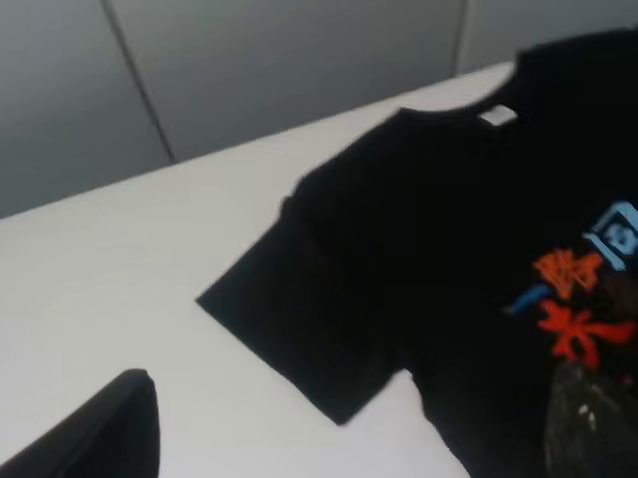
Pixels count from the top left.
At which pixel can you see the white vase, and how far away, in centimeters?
not in frame
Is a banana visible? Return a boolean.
false
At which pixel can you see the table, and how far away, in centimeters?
(120, 259), 58 cm
